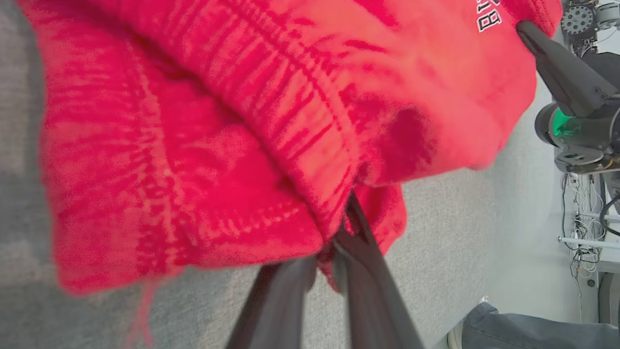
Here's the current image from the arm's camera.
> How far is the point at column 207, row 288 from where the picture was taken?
11.4 cm.
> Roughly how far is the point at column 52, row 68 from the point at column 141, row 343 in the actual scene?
8.0 cm.
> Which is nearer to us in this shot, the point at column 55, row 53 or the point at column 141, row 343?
The point at column 55, row 53.
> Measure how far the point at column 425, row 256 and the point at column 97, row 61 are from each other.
20.5 cm.
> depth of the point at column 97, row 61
8.1 cm.
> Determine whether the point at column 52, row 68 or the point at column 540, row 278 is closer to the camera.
The point at column 52, row 68.
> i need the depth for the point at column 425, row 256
22.1 cm.
